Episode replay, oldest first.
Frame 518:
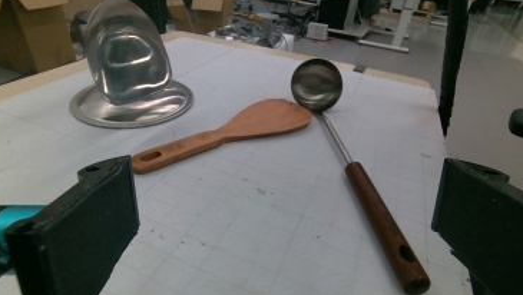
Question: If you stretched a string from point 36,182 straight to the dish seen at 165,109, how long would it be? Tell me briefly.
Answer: Somewhere around 6.4 inches.

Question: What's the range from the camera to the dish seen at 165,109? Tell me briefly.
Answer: Maybe 14.9 inches.

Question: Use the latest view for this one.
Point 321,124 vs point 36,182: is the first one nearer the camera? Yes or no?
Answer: no

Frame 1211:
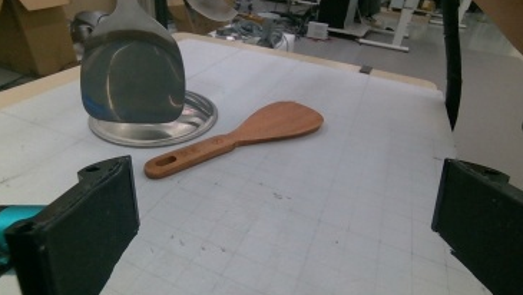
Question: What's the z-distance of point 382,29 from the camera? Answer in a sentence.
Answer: It's roughly 144.7 inches from the lens.

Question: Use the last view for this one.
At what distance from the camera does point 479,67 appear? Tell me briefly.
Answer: 124.2 inches.

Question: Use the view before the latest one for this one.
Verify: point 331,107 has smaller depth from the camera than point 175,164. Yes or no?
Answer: no

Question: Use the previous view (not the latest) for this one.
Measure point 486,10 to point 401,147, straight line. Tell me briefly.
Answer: Just about 225.7 inches.

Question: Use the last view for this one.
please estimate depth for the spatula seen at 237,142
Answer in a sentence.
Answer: That's 13.0 inches.

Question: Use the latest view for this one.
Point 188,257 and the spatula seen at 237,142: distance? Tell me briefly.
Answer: Approximately 5.7 inches.

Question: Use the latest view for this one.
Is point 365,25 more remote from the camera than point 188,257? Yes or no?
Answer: yes

